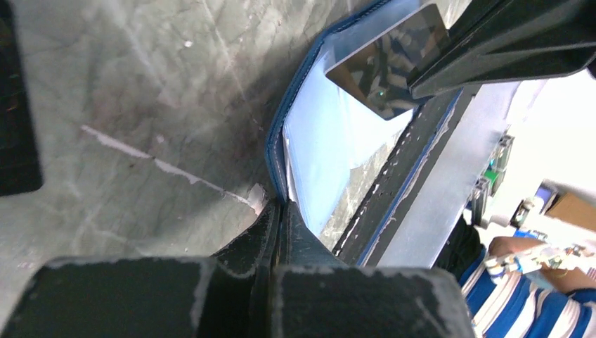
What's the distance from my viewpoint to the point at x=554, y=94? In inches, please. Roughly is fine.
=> 26
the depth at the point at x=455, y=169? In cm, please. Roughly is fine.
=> 48
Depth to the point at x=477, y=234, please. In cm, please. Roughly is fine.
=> 102
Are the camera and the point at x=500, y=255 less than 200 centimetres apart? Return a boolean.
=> True
